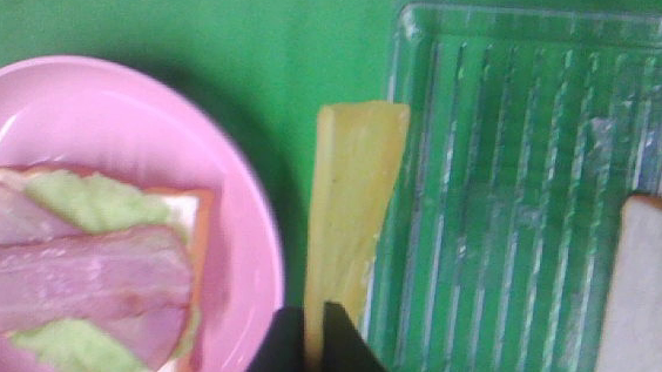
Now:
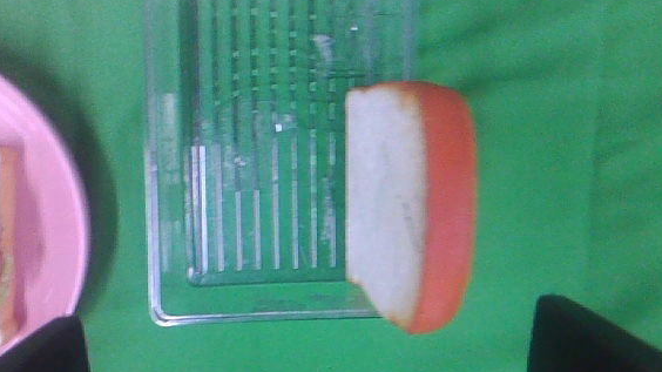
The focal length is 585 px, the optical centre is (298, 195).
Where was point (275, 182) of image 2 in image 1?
[506, 285]
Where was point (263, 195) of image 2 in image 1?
[489, 297]
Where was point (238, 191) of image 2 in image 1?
[458, 286]
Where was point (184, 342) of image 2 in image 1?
out of view
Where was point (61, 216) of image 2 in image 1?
[250, 274]
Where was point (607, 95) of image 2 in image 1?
out of view
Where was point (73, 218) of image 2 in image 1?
[263, 282]
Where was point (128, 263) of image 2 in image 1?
hidden
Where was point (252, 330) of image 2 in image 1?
out of view
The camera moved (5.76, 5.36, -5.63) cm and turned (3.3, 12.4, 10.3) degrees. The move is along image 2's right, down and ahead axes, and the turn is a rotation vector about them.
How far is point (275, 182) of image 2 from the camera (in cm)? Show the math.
In image 1: (506, 285)
Lens distortion: small
Without the rotation = (506, 285) rotated by (-3.3, -12.4, -10.3) degrees = (388, 288)
Shift in x = 388 - 275 = 113 px
Pixels from centre = 388 - 298 = 90 px
Depth = (focal length * move right - pixels from centre * move ahead) / shift = (585 * 5.76 - 90 * (-5.63)) / 113 = (3369.6 - (-506.7)) / 113 = 3876.3 / 113 = 34.3 cm
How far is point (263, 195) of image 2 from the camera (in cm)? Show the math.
In image 1: (489, 297)
Lens distortion: small
Without the rotation = (489, 297) rotated by (-3.3, -12.4, -10.3) degrees = (375, 303)
Shift in x = 375 - 263 = 112 px
Pixels from centre = 375 - 298 = 77 px
Depth = (focal length * move right - pixels from centre * move ahead) / shift = (585 * 5.76 - 77 * (-5.63)) / 112 = (3369.6 - (-433.51)) / 112 = 3803.11 / 112 = 34.0 cm
